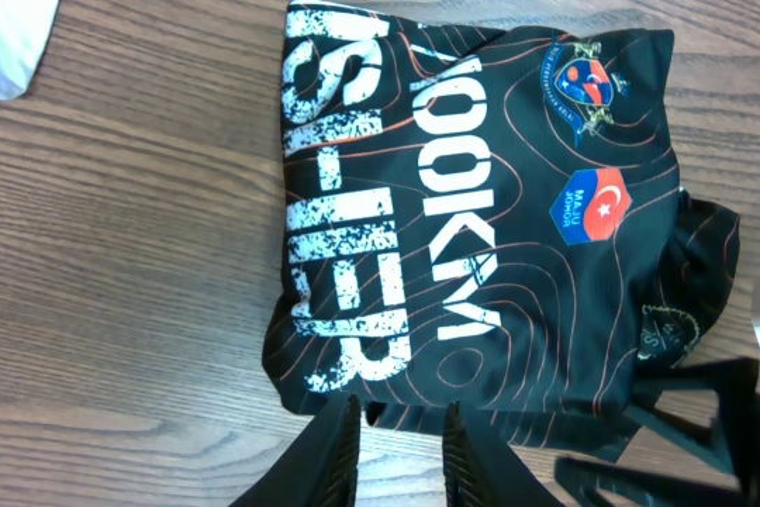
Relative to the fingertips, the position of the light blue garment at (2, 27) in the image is higher.
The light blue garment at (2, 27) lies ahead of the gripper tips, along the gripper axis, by 14.5 cm.
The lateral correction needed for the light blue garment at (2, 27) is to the left.
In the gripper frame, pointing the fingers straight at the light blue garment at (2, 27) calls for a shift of 17.1 cm left and 7.4 cm up.
